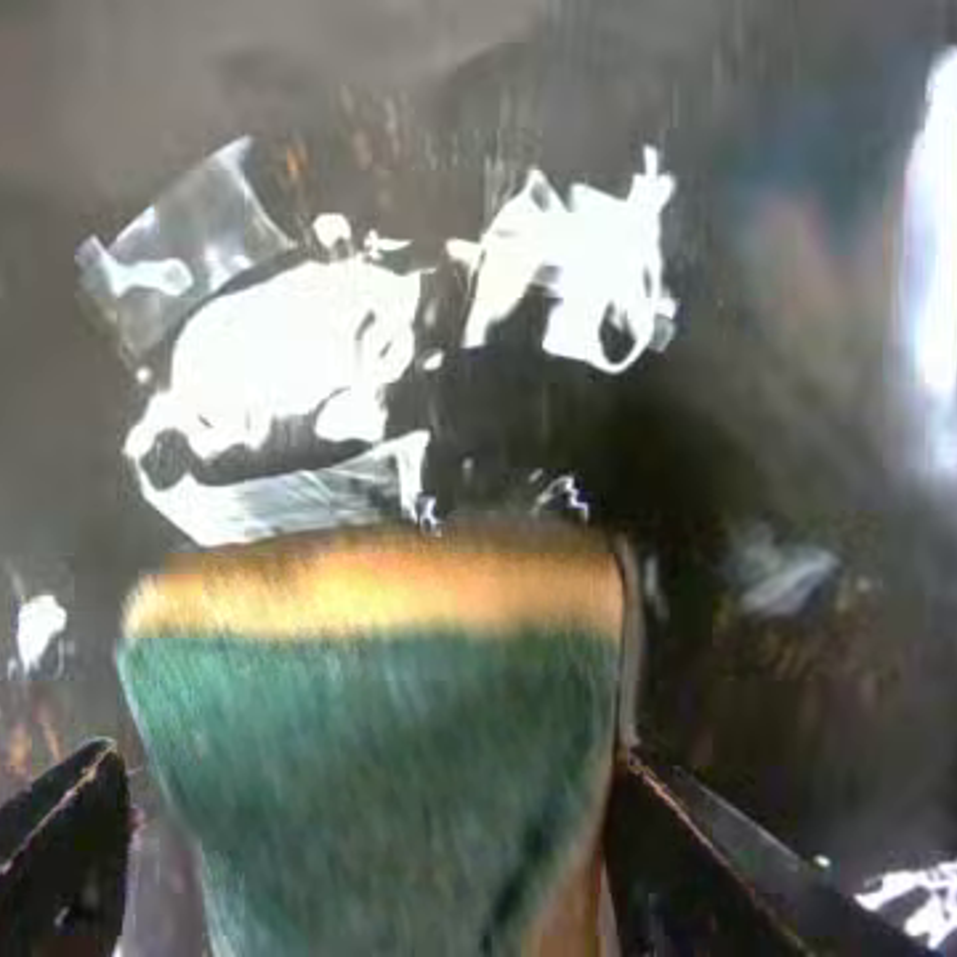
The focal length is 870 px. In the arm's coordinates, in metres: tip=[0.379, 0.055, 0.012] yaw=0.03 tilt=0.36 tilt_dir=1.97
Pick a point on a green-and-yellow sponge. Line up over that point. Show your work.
Green-and-yellow sponge: at (373, 692)
Where the gripper would land: (362, 791)
Gap right in the picture ≈ 0.002 m
Gap up in the picture ≈ 0.016 m
Picture right, in the arm's axes = (cos(yaw), sin(yaw)) = (cos(0.03), sin(0.03)) = (1.000, 0.030)
Picture up, in the arm's axes = (-sin(yaw), cos(yaw)) = (-0.030, 1.000)
Move = gap right × picture right + gap up × picture up = 0.002 × (1.000, 0.030) + 0.016 × (-0.030, 1.000) = (0.002, 0.016) m
New position = tip + move = (0.379, 0.055) + (0.002, 0.016) = (0.381, 0.071) m
Length of the move = √(0.002² + 0.016²) = 0.016 m
Lined up to begin with (within 0.02 m)? 0.016 < 0.02, so yes
